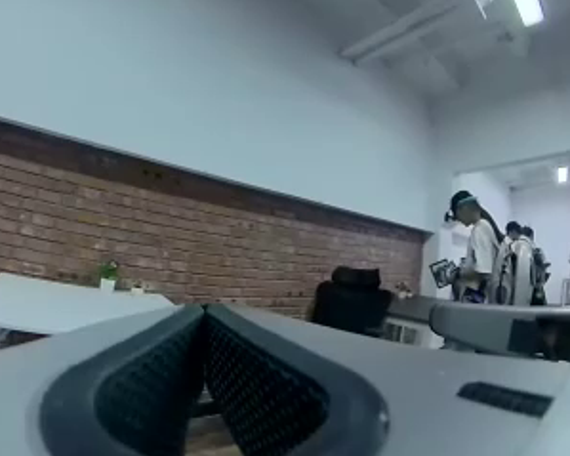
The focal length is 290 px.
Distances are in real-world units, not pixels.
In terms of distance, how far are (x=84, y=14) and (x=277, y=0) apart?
1.496 meters

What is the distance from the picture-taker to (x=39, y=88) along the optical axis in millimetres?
868

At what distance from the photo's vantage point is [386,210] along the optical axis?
2.653m

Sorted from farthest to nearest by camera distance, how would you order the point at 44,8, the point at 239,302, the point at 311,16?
1. the point at 311,16
2. the point at 239,302
3. the point at 44,8

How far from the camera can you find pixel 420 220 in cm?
313.4

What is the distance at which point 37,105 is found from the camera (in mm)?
876

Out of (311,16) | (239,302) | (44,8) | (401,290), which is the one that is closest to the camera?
(44,8)

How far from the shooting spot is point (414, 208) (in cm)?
304.8

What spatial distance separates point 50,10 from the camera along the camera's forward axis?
828 millimetres

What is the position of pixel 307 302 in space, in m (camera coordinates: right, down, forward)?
(0.175, 0.545, 2.200)

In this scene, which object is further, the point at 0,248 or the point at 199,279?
the point at 199,279

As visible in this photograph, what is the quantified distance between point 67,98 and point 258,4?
1.535 meters

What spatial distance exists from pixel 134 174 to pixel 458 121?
3.744 metres

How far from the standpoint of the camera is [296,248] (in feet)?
6.907

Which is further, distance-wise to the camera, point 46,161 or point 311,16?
point 311,16

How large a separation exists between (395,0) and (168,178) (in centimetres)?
248.1

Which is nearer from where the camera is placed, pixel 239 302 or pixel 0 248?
pixel 0 248

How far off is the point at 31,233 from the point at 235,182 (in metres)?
1.116

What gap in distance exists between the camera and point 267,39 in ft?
5.765

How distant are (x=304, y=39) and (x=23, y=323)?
2.448 m

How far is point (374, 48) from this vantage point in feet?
7.807

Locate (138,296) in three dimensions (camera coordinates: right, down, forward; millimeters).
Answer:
(-682, 359, 1282)

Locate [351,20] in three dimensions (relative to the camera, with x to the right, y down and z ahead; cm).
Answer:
(73.5, -187.7, 231.8)
